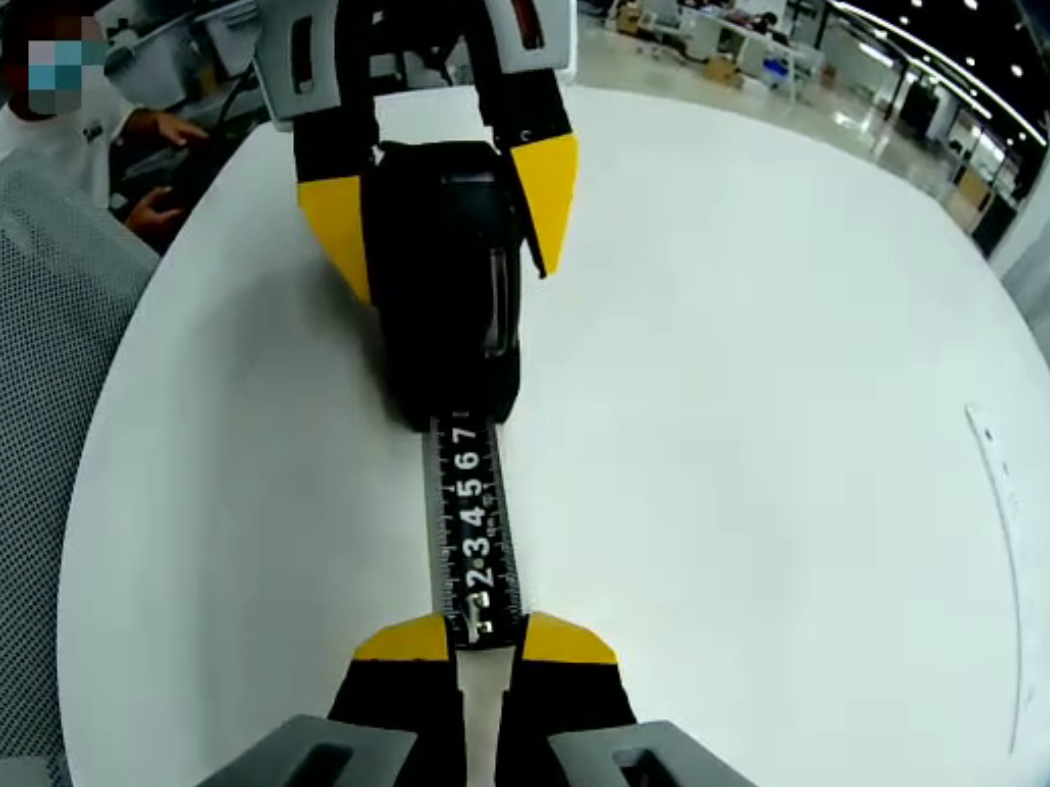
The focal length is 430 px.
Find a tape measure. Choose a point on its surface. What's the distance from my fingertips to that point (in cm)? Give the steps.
Where the fingertips would meet: at (504, 599), depth ~ 12.5 cm
Tape measure: at (465, 474), depth ~ 14.3 cm
Ahead = object depth - fingertip depth = 14.3 - 12.5 = 1.8 cm
Right of the fingertips ~ -1.2 cm
Down from the fingertips ~ -3.8 cm
Total distance = sqrt(ahead**2 + right**2 + down**2) = sqrt(1.8**2 + (-1.2)**2 + (-3.8)**2) = 4.4 cm
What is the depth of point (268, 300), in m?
0.195
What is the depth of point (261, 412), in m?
0.163
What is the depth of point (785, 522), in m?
0.142
